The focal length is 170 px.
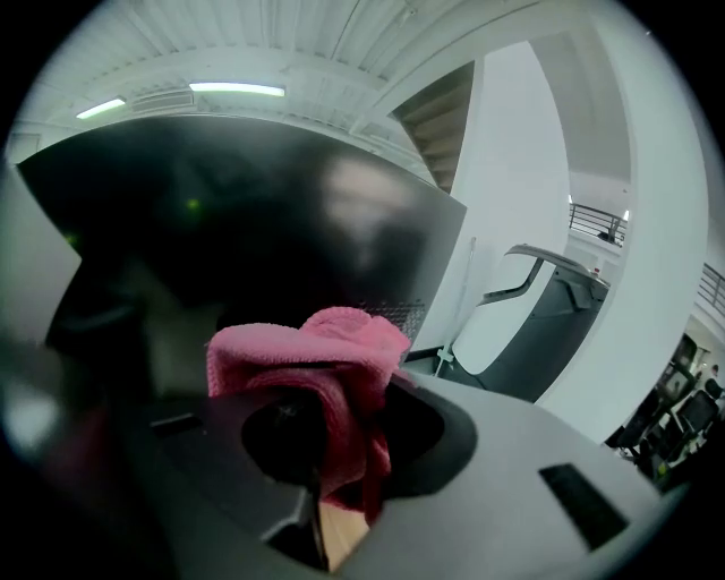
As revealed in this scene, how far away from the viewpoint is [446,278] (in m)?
1.016

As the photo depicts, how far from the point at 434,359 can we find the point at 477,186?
131.2cm

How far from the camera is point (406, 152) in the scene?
249.7 cm

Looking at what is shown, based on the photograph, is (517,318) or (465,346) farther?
(465,346)

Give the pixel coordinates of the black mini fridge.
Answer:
(238, 215)

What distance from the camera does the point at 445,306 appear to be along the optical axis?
1.125 metres

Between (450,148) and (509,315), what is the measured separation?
2.074 meters

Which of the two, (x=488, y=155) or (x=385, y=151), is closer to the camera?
(x=488, y=155)

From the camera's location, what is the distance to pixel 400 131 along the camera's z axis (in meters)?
2.014

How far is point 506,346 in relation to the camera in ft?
2.362

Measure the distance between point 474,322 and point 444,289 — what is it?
0.288 meters

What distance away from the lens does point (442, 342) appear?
1318 mm

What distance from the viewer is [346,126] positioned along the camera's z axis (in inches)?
91.10

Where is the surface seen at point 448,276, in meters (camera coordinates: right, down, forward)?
(0.559, -0.058, 1.013)

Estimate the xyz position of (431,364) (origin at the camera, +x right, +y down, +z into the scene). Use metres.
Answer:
(0.577, 0.632, 1.258)

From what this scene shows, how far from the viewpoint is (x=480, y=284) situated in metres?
1.139

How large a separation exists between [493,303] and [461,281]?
0.262m

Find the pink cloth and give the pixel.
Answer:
(308, 354)
